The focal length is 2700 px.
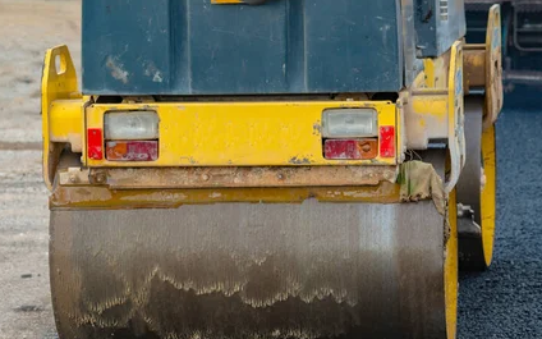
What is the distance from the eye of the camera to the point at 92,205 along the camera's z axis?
382 inches

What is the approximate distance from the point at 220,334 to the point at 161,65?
99 centimetres

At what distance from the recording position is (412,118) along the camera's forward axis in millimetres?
9567

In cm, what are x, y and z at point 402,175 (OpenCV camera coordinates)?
(46, 2, 947)

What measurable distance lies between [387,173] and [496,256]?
15.5 feet

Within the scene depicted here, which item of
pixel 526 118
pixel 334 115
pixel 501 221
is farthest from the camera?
pixel 526 118

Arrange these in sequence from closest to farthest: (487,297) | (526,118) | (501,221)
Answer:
(487,297) → (501,221) → (526,118)

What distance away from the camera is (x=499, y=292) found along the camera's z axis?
1248 centimetres

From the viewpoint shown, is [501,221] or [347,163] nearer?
[347,163]

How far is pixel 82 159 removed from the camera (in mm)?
9600

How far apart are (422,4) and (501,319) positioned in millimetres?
1410

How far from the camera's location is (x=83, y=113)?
9586 mm

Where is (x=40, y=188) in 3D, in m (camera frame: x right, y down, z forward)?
(-1.53, 0.13, 17.92)

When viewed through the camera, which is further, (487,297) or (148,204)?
(487,297)

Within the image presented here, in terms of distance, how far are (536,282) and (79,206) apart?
145 inches

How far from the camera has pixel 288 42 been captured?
31.2ft

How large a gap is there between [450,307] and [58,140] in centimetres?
162

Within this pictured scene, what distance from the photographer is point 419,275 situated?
939 centimetres

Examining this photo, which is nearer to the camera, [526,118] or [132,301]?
[132,301]

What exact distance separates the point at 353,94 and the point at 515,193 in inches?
311

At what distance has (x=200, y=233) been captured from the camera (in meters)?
9.52

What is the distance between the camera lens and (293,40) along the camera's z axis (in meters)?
9.52

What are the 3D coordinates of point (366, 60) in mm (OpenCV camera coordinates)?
(332, -378, 9398)
